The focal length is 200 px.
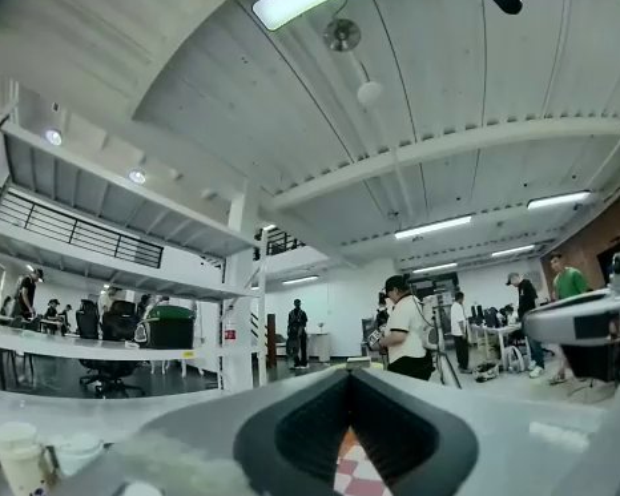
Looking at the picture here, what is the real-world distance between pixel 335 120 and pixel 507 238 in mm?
4789

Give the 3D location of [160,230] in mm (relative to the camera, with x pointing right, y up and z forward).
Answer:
(-1151, 149, 1412)

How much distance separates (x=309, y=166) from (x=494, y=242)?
15.012ft

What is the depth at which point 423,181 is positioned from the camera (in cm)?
232.5

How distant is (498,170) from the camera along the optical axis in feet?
6.194

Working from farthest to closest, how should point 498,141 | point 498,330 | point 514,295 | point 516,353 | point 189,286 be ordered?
point 514,295, point 498,330, point 516,353, point 498,141, point 189,286

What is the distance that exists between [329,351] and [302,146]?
14.383 feet

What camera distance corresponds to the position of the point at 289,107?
62.23 inches

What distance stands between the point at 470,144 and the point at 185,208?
2.448 meters

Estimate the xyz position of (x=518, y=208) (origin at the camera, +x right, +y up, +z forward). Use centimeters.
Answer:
(366.2, 83.6, 244.0)

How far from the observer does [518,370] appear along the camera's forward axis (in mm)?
1831

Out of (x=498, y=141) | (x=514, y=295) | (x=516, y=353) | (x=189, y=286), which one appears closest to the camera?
(x=189, y=286)

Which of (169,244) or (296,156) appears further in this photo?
(296,156)

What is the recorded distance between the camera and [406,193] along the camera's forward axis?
7.307 feet

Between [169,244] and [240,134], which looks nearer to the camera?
[169,244]

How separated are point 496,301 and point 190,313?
5.672m

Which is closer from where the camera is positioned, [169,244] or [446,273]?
[169,244]

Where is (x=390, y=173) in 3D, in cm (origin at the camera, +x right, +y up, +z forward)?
(95.5, 93.4, 226.4)

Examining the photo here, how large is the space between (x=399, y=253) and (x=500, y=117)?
11.470ft

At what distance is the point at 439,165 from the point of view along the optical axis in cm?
203.7

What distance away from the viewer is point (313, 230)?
136.85 inches

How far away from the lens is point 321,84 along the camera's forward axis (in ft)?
4.516

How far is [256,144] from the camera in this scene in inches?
77.22
